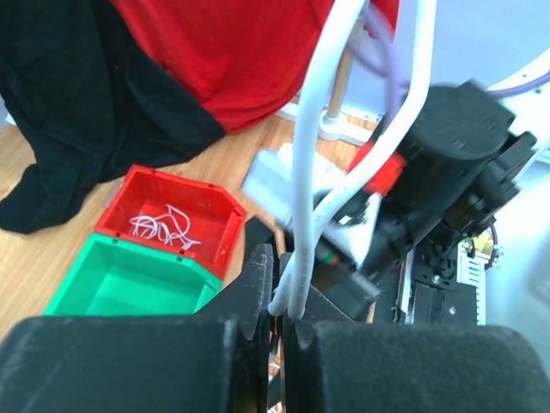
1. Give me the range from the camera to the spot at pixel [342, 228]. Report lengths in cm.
20.3 cm
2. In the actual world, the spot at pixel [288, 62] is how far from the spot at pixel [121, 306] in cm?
45.2 cm
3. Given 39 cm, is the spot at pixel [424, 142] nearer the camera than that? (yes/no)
yes
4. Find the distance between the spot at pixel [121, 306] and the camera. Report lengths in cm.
51.3 cm
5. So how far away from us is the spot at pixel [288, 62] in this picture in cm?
60.8 cm
